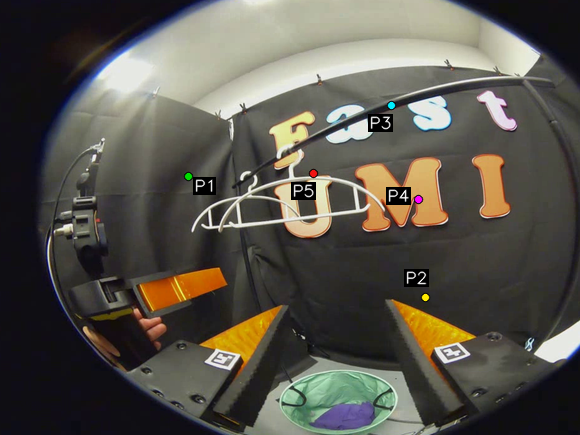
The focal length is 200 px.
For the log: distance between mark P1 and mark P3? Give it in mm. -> 1119 millimetres.
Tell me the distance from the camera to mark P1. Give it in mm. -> 1047 millimetres.
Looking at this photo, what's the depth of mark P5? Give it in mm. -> 958 millimetres.
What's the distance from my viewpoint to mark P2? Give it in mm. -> 638 millimetres.
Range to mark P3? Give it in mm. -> 228 millimetres.
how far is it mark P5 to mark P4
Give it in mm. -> 514 millimetres.
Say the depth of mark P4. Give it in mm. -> 673 millimetres.
